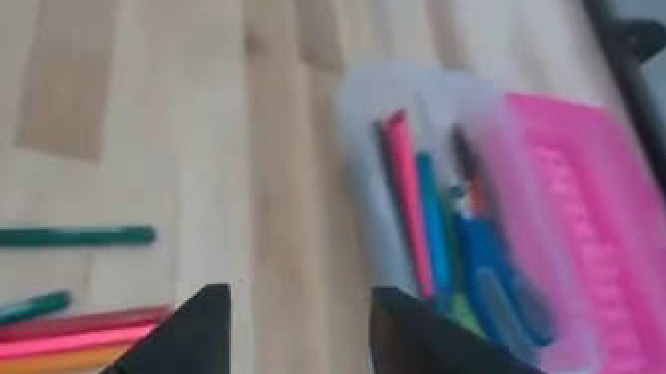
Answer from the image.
(1) Next, the distance between point (259, 247) and point (410, 174). [centimetres] Answer in a sentence.
Solution: My estimate is 12.2 cm.
(2) Which is farther from the spot the photo was taken from, point (136, 34) or point (392, 100)? Answer in a sentence.
Solution: It's point (392, 100).
(3) need distance point (555, 2) to point (136, 34)
[centimetres] Tell me briefly.
Solution: roughly 47.5 cm
(4) Please tell me the depth of point (655, 297) as seen from the camera. [centimetres] Tell me briefly.
Solution: Around 51.0 cm.
(5) Is point (555, 2) at less than 50 cm from the camera? True or false?
Solution: false
(6) What's the camera's distance to point (259, 247), in centimetres? Answer in a sentence.
Solution: The camera is 36.2 cm from point (259, 247).
(7) Is point (410, 174) less than 20 cm away from where the picture was taken? True or false?
Solution: false
(8) Depth reading at point (20, 32), in centimetres? Tell me briefly.
Solution: 34.6 cm.
